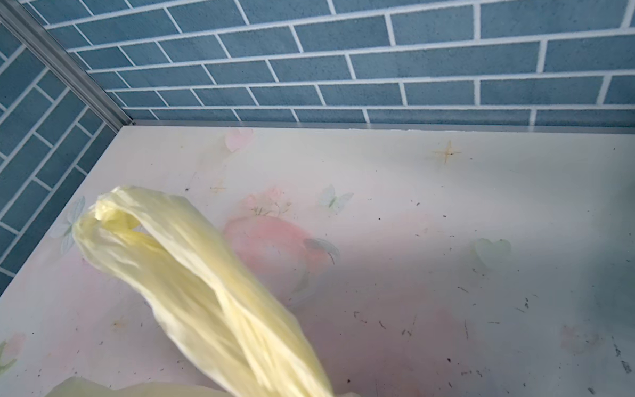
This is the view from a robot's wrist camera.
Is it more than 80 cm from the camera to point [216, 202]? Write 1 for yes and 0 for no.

0

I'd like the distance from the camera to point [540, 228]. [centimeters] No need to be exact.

approx. 34 cm

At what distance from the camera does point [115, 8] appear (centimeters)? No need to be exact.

approx. 57 cm

